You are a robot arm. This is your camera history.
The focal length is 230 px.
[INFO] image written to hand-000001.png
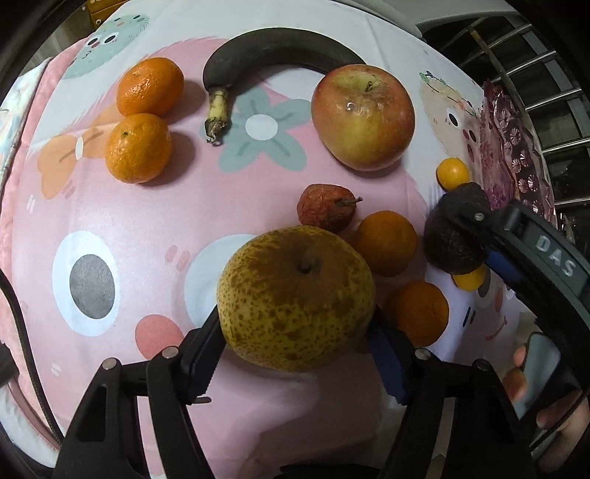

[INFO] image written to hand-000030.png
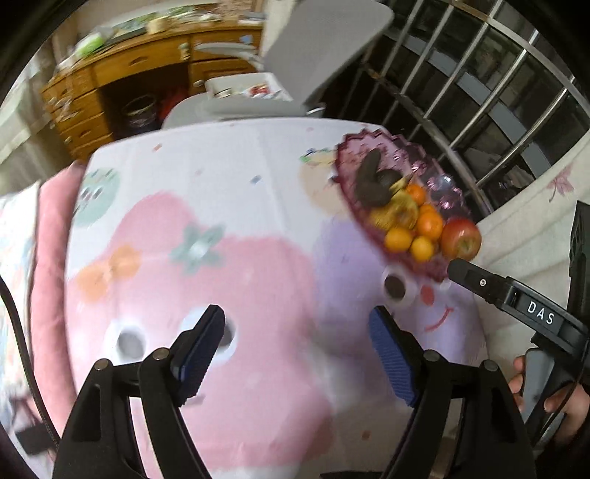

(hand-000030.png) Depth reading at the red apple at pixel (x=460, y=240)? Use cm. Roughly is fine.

24 cm

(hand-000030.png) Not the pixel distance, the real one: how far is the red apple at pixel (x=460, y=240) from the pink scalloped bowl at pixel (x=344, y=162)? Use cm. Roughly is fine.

19 cm

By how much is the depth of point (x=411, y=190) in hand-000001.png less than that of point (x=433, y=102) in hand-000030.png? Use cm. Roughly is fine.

25 cm

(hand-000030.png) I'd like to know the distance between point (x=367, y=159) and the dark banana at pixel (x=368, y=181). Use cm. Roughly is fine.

5 cm

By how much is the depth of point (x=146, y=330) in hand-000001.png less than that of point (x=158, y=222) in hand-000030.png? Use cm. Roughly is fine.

16 cm

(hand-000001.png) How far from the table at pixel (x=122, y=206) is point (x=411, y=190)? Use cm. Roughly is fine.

21 cm

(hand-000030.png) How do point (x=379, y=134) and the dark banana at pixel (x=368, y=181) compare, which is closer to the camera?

the dark banana at pixel (x=368, y=181)

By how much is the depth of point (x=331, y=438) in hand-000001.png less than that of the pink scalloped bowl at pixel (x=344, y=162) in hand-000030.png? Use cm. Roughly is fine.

16 cm

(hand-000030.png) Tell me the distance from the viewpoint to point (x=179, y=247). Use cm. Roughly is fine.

26 cm

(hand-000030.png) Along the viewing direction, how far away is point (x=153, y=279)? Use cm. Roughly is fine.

24 cm

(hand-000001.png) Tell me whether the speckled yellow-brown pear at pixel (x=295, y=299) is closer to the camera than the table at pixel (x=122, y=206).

yes

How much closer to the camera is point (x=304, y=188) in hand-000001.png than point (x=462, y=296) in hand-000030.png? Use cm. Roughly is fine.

19 cm

